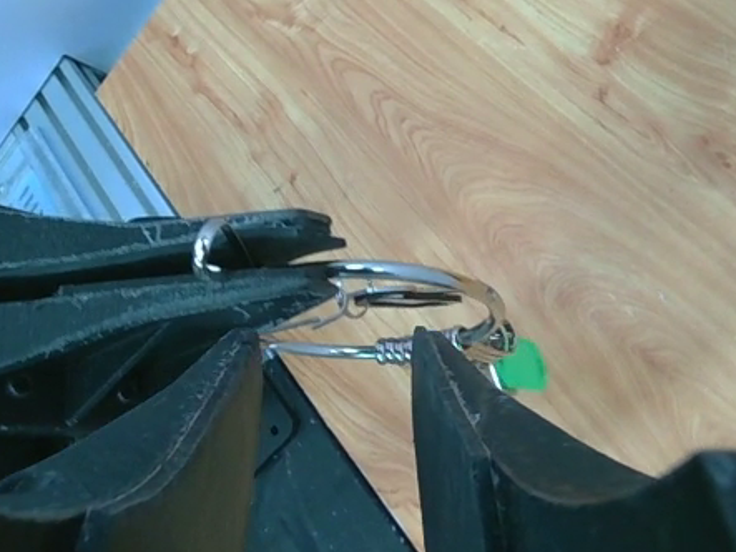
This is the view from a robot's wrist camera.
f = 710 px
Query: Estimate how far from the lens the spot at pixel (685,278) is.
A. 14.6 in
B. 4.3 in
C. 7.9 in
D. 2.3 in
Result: A
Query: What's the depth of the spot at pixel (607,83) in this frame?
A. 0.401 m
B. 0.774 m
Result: A
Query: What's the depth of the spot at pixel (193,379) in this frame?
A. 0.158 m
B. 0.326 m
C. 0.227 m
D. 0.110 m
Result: D
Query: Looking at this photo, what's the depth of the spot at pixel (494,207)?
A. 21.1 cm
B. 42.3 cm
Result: B
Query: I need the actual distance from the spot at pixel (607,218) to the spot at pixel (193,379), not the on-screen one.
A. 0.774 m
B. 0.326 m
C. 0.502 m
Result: B
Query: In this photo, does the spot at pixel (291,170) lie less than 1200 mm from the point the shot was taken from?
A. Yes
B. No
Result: A
